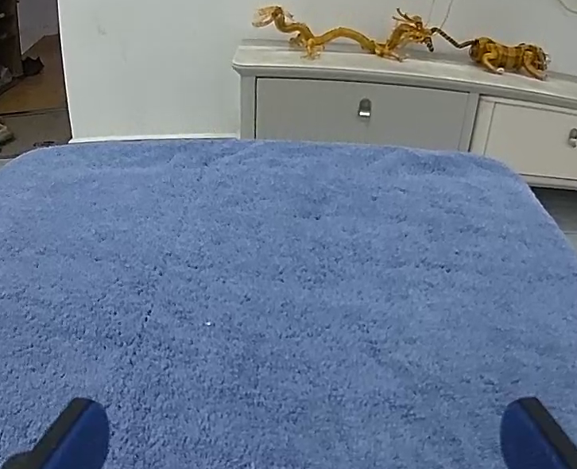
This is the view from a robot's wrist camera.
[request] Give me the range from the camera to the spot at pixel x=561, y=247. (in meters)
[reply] 0.385
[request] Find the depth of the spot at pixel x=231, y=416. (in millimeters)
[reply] 243
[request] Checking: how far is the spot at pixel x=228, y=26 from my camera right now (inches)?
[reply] 53.9
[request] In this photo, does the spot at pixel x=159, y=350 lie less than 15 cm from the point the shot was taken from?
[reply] No.
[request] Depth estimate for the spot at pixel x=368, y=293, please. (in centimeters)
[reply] 32.9
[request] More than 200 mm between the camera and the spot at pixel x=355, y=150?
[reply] Yes.
